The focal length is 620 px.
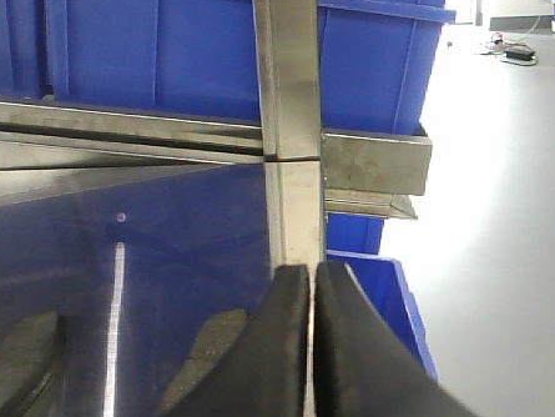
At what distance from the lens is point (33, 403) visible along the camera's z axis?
0.355 m

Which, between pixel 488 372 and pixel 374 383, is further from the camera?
pixel 488 372

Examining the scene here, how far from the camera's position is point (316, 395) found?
0.109 m

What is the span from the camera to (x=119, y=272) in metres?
0.468

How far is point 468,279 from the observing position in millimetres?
2000

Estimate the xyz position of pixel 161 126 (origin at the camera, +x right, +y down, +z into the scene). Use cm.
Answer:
(-13.1, -9.3, 69.8)

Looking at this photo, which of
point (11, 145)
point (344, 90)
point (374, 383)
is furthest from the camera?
point (344, 90)

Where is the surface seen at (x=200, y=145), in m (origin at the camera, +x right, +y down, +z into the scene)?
(-0.088, -0.072, 0.704)

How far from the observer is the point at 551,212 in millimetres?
2343

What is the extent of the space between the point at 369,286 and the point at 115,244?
0.849 metres

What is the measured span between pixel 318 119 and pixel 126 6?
0.834 ft

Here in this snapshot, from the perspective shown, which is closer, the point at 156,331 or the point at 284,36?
the point at 156,331

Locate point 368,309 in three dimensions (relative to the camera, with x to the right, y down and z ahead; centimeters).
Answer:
(1.5, 1.7, 10.4)

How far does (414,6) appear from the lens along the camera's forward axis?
658 mm

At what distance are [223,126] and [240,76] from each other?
6.8cm

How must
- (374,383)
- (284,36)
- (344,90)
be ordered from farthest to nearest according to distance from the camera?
1. (344,90)
2. (284,36)
3. (374,383)

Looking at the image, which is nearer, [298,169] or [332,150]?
[298,169]

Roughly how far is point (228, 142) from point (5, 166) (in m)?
0.236

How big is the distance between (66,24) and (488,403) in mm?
1316

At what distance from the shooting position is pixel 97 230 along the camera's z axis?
532mm

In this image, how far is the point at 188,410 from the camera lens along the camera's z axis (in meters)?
0.075

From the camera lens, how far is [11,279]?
18.46 inches

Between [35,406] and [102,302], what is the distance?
9.3cm
